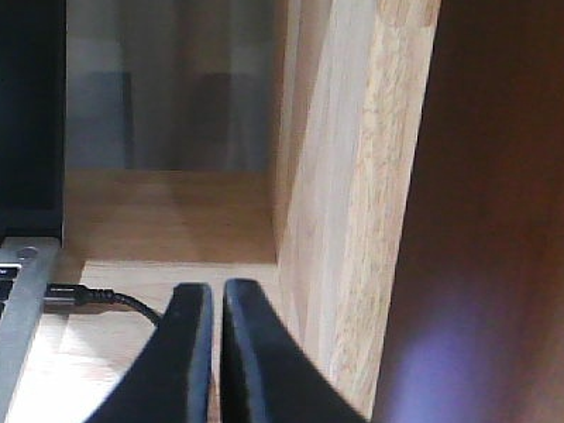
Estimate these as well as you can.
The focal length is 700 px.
what depth is the side panel at (357, 124) at 21.9 cm
Which one is more distant from the lens: the surface at (498, 284) or the surface at (188, 392)? the surface at (498, 284)
The surface at (341, 246) and the side panel at (357, 124): distance? 4.7 cm
Is the surface at (184, 277) located more distant from the camera compared to the surface at (557, 253)? yes
